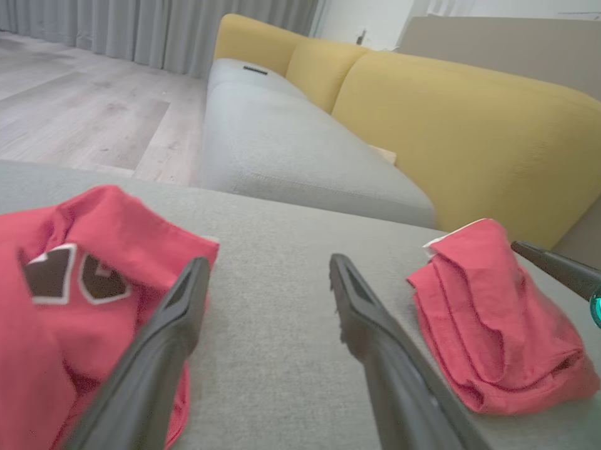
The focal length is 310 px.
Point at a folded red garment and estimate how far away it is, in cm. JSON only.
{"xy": [492, 325], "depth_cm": 23.9}
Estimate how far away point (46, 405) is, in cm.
11.1
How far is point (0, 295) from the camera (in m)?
0.100
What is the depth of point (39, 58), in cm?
226.0
